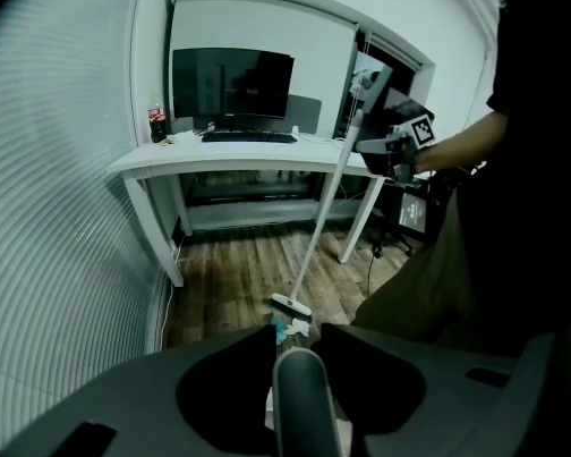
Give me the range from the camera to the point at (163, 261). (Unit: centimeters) 77.7
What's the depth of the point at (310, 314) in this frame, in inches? 34.0
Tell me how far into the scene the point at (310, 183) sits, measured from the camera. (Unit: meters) 1.901
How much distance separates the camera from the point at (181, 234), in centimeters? 124.0
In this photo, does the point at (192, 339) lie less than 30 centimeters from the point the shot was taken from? No
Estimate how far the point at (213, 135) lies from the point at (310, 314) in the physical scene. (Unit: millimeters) 1040
